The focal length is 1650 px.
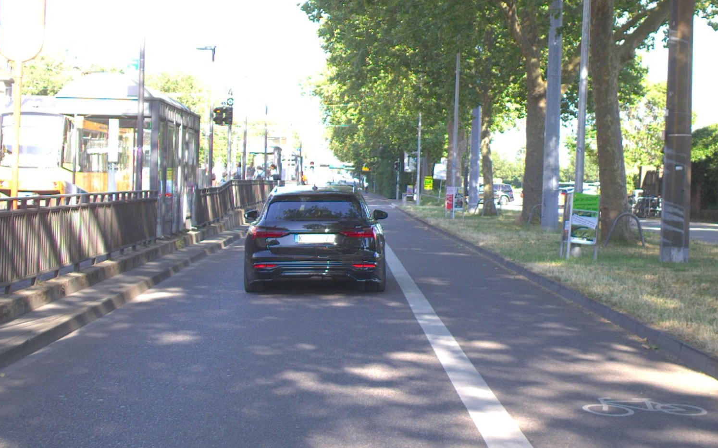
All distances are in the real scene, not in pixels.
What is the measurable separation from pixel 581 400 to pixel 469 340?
165 inches

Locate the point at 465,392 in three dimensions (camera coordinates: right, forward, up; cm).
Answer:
(76, 1178, -119)

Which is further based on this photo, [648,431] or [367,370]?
[367,370]

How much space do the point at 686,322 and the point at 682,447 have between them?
6.26 metres

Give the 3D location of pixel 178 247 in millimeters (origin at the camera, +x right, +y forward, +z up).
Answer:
(-3214, 29338, -416)

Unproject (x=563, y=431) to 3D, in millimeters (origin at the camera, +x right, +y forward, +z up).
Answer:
(1238, 9960, -1243)

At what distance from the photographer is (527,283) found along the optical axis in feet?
77.6

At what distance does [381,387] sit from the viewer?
1189 cm

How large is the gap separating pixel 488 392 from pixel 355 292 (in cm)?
991

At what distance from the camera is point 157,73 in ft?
92.6

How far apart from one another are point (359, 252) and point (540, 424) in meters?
10.6

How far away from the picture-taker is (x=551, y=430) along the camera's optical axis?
993cm

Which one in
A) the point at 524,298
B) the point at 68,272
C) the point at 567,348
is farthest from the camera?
the point at 524,298

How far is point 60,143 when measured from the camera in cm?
5344

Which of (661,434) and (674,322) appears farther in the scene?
(674,322)

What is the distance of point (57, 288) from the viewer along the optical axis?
1740cm

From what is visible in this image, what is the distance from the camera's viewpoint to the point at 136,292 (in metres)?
20.1

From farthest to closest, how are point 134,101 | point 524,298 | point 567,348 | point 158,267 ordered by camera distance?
point 134,101, point 158,267, point 524,298, point 567,348

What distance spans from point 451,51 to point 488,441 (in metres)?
58.3

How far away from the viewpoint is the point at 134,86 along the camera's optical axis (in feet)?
95.6

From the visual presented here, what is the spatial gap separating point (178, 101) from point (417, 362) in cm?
1718

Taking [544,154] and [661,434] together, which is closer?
[661,434]

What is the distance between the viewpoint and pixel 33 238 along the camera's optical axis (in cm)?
1677
